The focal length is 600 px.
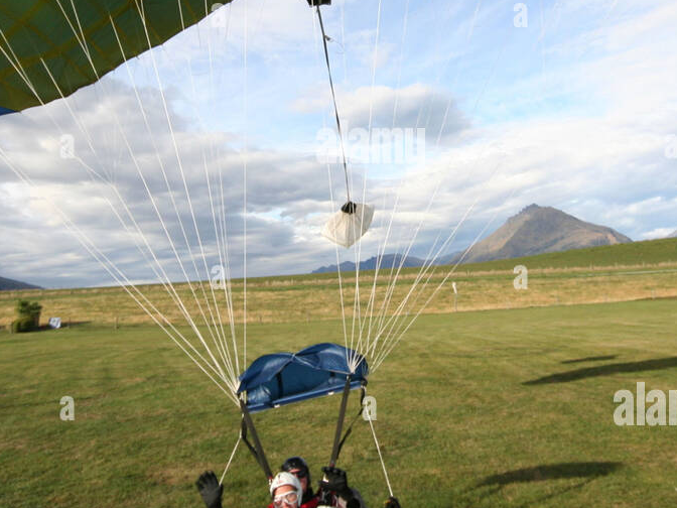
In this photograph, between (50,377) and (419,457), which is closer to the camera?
(419,457)

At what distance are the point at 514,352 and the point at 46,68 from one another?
570 inches

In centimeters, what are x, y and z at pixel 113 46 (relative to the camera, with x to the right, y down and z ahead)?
(-375, -348, 996)

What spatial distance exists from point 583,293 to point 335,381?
42332 mm

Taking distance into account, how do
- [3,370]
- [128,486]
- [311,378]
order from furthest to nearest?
[3,370] → [128,486] → [311,378]

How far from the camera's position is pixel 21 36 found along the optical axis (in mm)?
8996

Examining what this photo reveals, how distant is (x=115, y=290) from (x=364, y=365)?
79988 mm

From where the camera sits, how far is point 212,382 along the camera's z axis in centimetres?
1622

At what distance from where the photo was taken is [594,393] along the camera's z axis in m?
11.8

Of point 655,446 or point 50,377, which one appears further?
point 50,377

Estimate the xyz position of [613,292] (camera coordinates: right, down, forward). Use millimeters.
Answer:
(20367, 2815, 43617)

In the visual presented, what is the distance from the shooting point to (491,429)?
381 inches

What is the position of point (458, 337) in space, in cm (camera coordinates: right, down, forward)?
(471, 316, 2332)

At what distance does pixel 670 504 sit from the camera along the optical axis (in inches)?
245

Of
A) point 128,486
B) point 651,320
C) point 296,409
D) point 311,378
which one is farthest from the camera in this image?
point 651,320

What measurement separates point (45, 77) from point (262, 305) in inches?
1471

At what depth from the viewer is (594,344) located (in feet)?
62.3

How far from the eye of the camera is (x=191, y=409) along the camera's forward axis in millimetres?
12687

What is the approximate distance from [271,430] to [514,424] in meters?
4.17

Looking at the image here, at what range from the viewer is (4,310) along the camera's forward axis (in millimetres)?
51712

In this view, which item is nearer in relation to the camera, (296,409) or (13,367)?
(296,409)

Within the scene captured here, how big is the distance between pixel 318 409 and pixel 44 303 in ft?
181

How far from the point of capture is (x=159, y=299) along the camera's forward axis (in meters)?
62.6
